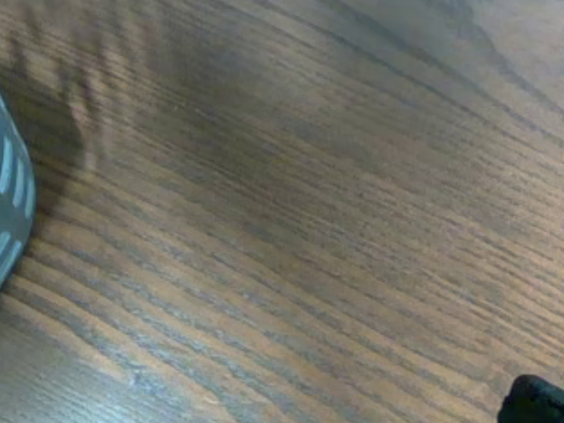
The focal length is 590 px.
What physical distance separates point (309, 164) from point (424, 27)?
0.329 feet

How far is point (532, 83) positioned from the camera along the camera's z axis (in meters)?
0.322

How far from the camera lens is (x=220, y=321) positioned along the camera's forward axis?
271 mm

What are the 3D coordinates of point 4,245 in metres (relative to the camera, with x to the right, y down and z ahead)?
(-0.110, 0.014, 0.222)

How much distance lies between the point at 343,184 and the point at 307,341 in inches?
3.07

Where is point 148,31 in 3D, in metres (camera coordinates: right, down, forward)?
(-0.069, -0.092, 0.292)

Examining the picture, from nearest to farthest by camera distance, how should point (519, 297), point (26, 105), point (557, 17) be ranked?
point (26, 105) → point (519, 297) → point (557, 17)

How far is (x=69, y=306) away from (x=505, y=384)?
207 mm

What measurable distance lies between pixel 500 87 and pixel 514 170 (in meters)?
0.045

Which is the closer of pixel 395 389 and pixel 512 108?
pixel 395 389

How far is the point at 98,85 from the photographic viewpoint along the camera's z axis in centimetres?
28.2

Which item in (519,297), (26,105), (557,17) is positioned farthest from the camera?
(557,17)

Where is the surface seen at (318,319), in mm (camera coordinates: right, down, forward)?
(16, 51, 280)

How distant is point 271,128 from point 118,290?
0.109 metres

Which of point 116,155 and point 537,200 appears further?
point 537,200

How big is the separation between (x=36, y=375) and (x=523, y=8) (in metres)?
0.312

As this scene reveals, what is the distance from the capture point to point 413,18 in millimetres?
318

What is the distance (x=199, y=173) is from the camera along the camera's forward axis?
0.283 metres

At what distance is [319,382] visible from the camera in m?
0.275

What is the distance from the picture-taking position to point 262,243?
281 mm

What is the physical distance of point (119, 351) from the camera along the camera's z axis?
0.261m

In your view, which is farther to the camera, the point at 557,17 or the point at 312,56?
the point at 557,17

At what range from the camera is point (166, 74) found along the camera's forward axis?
289 mm
